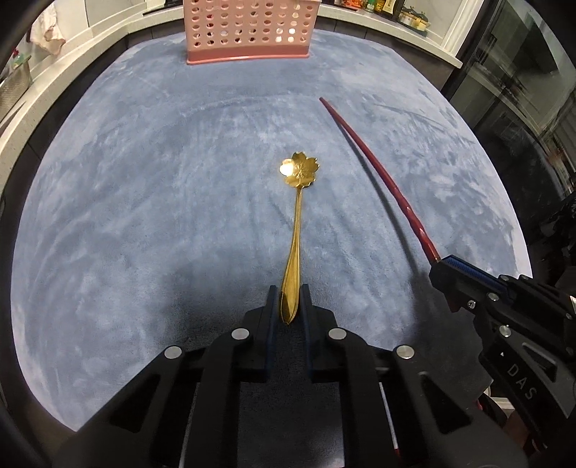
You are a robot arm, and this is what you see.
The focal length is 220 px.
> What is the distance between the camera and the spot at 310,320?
8.9 centimetres.
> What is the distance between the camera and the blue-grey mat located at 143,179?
14.5 centimetres.
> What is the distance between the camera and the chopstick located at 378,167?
17.0 centimetres.
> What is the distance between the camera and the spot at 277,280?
13.2 centimetres.
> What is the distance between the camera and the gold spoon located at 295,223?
14.8 centimetres.
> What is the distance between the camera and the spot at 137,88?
19.5 centimetres.
